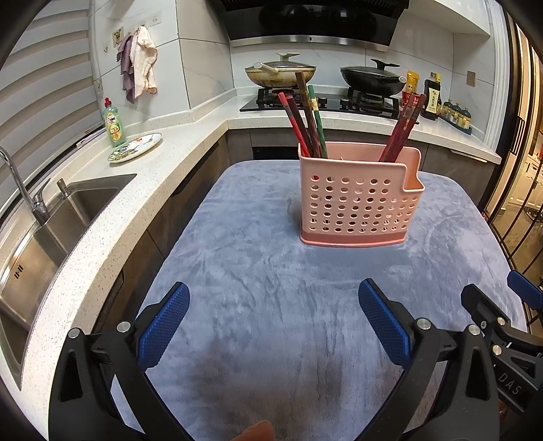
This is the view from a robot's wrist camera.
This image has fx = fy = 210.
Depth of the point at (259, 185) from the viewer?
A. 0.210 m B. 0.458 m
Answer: B. 0.458 m
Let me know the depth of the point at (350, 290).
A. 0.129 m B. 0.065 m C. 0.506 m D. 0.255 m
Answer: D. 0.255 m
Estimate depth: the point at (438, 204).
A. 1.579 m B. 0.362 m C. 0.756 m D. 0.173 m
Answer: B. 0.362 m
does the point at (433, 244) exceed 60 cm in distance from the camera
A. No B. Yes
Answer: A. No
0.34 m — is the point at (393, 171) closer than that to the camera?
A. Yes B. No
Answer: A. Yes
